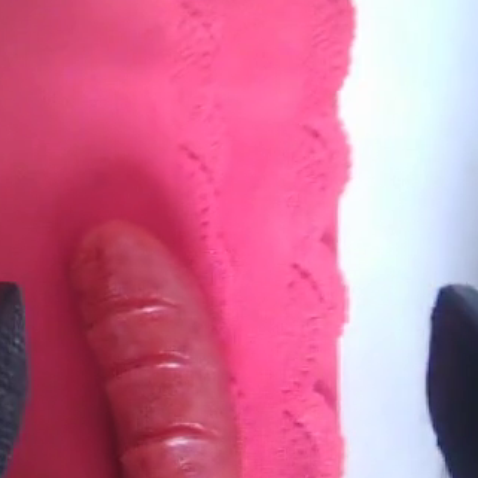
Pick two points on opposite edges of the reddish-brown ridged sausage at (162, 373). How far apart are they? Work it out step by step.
True span ≈ 2.8 cm
Opposite edges: (103, 387), (224, 359)
Span in the image = √((224 − 103)² + (387 − 359)²) = 124 px
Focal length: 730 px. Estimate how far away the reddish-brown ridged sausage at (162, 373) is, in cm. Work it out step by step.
Depth = focal length × true span / span in the image = 730 × 2.8 / 124 = 16.5 cm
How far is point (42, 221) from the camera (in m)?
0.179
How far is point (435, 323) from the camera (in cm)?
11.6
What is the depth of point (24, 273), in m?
0.176
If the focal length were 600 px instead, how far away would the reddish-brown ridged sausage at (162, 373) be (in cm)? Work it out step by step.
Depth = focal length × true span / span in the image = 600 × 2.8 / 124 = 13.5 cm
